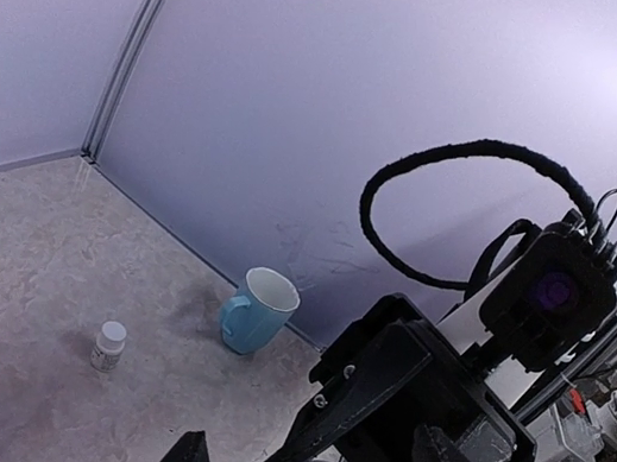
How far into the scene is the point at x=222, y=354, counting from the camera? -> 566mm
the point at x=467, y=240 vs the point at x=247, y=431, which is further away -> The point at x=467, y=240
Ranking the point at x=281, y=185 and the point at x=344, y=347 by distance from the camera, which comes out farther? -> The point at x=281, y=185
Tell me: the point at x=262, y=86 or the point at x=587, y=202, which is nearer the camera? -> The point at x=587, y=202
